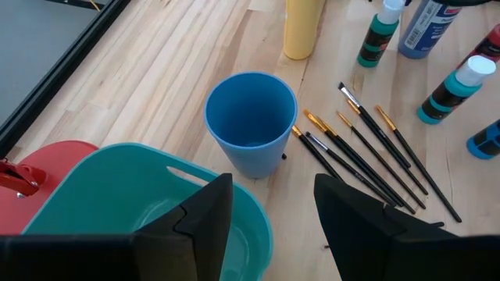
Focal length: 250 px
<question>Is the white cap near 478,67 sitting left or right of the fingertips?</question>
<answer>Right</answer>
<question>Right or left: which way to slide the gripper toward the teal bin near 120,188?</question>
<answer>Left</answer>
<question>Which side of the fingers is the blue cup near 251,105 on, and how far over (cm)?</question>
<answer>1.2 centimeters left</answer>
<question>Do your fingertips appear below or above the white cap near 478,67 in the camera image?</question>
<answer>Below</answer>
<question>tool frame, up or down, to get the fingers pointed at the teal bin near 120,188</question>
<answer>Down</answer>
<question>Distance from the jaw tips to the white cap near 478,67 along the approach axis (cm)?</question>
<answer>About 18.2 centimeters</answer>
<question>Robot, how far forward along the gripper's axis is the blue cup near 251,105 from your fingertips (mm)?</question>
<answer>About 188 millimeters</answer>
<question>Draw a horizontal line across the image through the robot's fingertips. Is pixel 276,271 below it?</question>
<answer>Yes</answer>
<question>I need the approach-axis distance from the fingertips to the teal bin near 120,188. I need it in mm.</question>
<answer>About 139 millimeters</answer>
